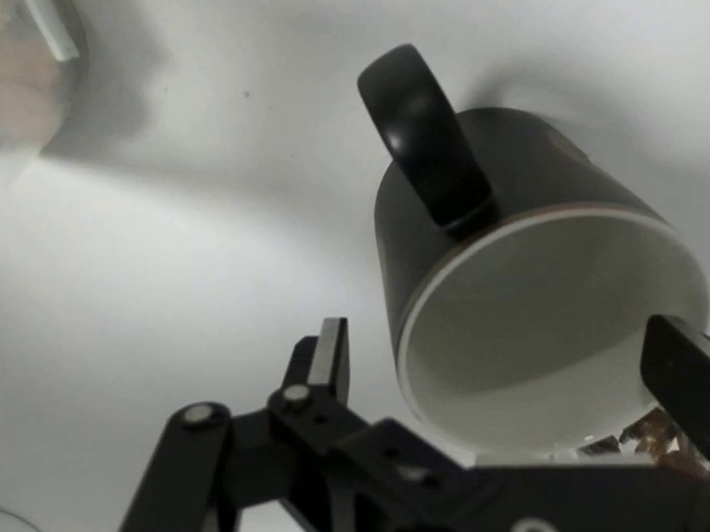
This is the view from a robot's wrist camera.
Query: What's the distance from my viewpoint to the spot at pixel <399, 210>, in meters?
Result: 0.177 m
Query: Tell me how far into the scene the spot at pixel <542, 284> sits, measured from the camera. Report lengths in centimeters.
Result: 21.2 cm
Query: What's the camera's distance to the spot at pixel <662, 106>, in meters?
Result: 0.211 m
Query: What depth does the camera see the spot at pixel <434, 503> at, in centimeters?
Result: 8.0 cm
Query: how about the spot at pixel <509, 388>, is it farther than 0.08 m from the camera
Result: Yep
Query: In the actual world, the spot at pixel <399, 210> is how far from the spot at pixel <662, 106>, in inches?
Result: 4.6 in
